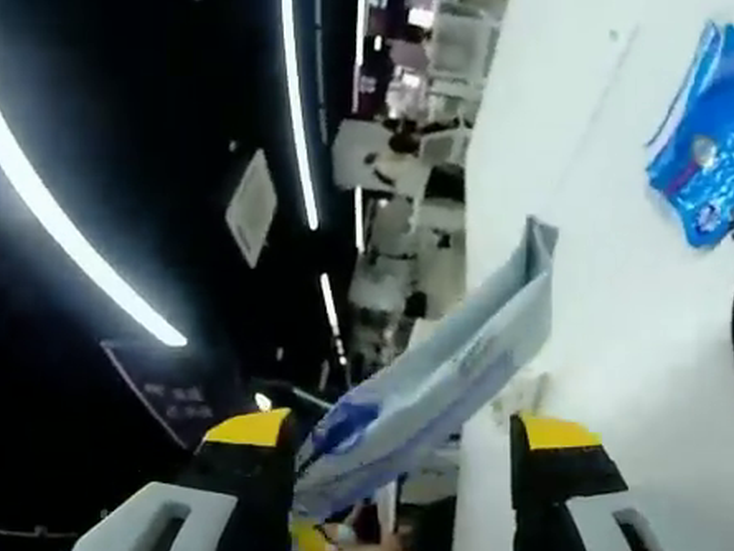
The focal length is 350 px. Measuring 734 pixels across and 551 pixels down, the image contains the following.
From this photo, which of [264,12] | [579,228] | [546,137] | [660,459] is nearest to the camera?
[660,459]

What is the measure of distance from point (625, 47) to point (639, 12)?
42mm

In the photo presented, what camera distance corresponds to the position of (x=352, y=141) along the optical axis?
16.580ft

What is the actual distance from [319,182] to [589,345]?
5.263m

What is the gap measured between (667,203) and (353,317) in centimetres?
552.6

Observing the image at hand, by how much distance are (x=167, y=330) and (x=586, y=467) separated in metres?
2.619

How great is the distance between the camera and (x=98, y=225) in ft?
5.689

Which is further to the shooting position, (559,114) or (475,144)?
(475,144)

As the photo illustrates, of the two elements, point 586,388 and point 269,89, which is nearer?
point 586,388

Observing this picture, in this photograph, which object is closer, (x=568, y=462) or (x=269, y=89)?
(x=568, y=462)

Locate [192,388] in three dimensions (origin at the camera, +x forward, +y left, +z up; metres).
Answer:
(0.786, 0.451, -0.294)

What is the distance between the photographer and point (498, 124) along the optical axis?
0.706m

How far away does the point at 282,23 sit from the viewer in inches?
117.97

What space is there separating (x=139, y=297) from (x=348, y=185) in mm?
3897

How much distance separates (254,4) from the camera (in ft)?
8.489

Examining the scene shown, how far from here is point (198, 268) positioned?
2950 mm

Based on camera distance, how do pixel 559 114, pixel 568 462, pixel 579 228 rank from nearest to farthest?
1. pixel 568 462
2. pixel 579 228
3. pixel 559 114

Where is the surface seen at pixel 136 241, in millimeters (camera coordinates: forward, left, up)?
(2124, 1682, 209)

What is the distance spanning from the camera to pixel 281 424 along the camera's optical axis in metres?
0.102

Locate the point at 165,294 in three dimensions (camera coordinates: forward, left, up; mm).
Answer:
(2547, 1668, -182)

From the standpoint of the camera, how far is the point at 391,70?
3242 mm

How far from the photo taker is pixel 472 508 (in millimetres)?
515

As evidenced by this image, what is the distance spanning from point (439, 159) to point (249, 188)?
71.40 inches
